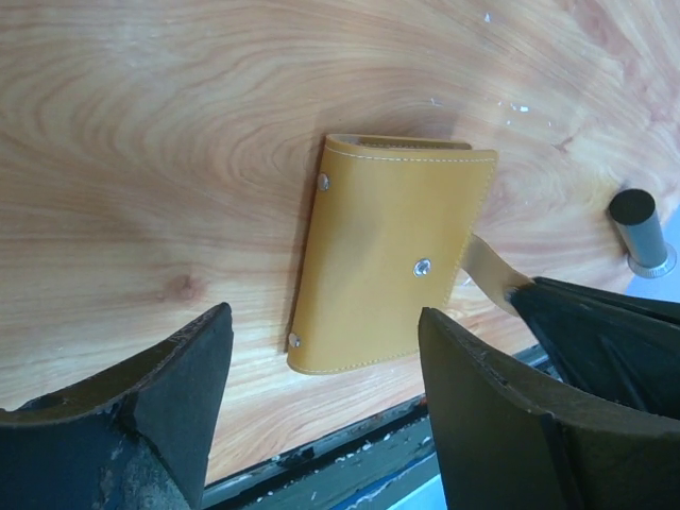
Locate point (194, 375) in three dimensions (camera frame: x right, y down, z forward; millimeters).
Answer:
(-33, 28, 104)

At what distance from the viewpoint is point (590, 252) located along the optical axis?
477 mm

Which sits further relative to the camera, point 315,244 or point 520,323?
point 520,323

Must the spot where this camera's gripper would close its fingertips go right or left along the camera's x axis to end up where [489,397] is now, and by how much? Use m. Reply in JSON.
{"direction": "right", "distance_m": 0.033}

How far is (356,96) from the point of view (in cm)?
16.4

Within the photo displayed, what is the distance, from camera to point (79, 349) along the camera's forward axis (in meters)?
0.138

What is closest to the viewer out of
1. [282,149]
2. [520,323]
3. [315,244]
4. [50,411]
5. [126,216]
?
[50,411]

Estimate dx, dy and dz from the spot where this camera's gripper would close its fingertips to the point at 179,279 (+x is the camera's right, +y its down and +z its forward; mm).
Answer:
(-49, -11, 2)

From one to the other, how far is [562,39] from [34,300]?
260mm

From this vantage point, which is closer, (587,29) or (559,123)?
(587,29)

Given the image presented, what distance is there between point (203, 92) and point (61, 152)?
4.0 centimetres

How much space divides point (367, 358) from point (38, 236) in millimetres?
144

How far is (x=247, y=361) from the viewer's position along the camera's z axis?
196mm

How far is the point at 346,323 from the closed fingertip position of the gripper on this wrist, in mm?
47

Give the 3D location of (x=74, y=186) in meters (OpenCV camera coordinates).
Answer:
(-0.068, -0.018, 0.115)

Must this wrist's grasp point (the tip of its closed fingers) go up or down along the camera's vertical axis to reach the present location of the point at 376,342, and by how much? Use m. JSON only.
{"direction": "down", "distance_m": 0.021}

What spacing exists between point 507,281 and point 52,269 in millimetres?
172

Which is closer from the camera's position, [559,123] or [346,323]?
[346,323]

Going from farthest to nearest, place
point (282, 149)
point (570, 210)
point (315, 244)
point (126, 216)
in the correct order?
point (570, 210)
point (315, 244)
point (282, 149)
point (126, 216)

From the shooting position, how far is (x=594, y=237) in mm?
461

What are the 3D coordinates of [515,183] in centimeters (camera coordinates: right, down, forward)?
(10.7, -4.4, 28.2)

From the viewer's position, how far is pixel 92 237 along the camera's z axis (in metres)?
0.125

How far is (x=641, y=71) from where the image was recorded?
1.084ft

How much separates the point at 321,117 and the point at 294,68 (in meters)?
0.021

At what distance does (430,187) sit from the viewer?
17.7cm

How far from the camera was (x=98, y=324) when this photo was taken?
0.456ft

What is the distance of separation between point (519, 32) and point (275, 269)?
0.154 meters
